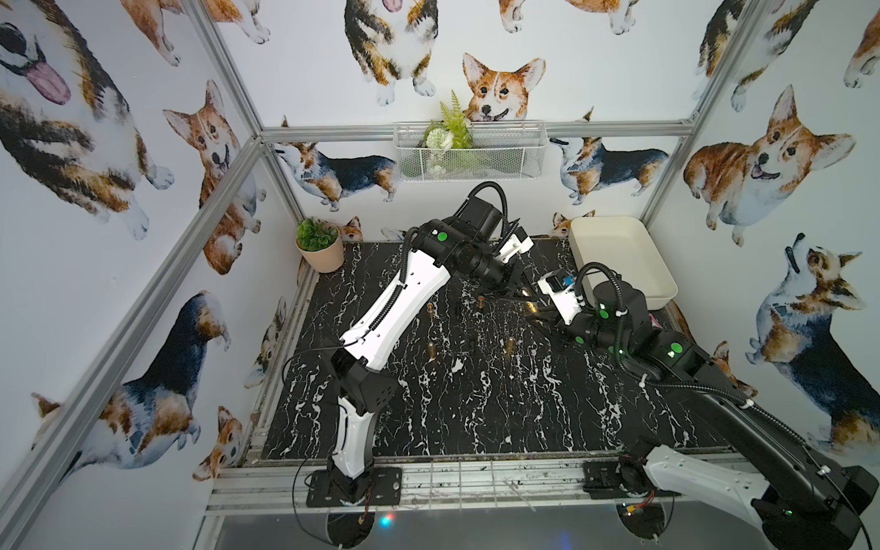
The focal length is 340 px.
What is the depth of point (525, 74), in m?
0.856
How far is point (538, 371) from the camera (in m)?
0.927
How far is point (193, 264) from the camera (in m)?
0.666
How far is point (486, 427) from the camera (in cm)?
83.3
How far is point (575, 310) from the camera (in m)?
0.606
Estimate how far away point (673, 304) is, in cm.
109.8
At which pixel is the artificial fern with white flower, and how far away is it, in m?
(451, 131), 0.832 m
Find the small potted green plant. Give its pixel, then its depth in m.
(320, 243), 1.052 m
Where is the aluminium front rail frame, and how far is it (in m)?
(506, 484), 0.762 m
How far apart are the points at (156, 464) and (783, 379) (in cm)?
122.8
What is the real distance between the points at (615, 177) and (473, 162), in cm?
50.5
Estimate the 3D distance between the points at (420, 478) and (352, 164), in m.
0.866
